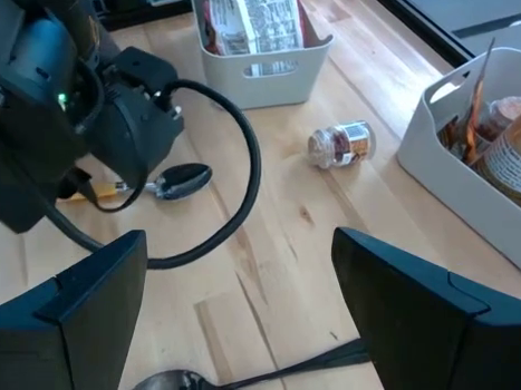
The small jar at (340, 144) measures four centimetres across.
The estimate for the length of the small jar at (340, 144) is six centimetres.
